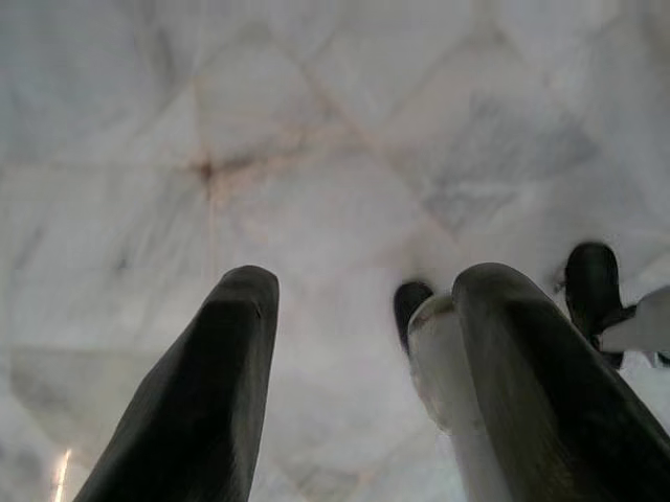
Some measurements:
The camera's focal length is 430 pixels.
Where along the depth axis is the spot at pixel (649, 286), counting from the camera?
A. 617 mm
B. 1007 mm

A

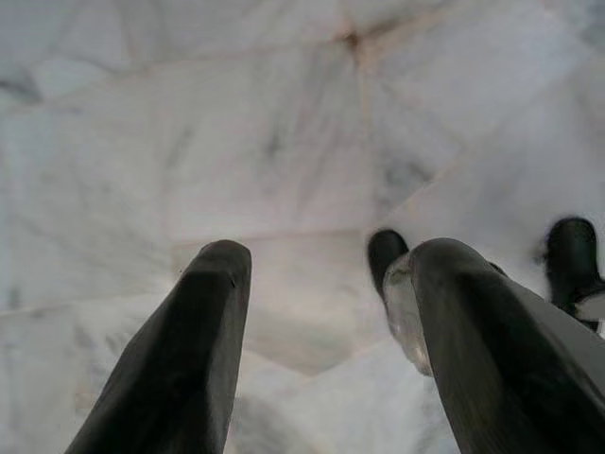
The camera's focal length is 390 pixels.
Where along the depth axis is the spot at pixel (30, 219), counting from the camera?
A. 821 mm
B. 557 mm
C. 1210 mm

A

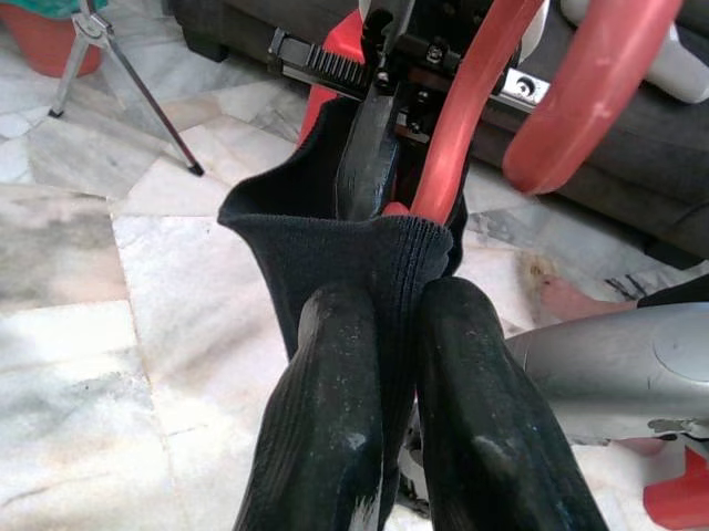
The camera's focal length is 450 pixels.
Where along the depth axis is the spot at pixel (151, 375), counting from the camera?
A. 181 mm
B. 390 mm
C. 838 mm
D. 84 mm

C

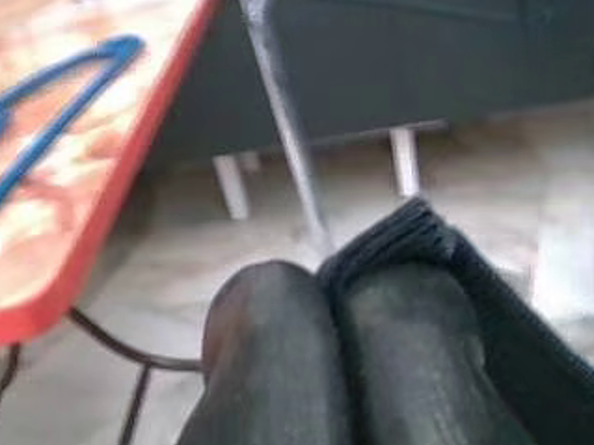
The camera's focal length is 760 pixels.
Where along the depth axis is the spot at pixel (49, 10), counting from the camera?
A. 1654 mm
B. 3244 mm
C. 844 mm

C

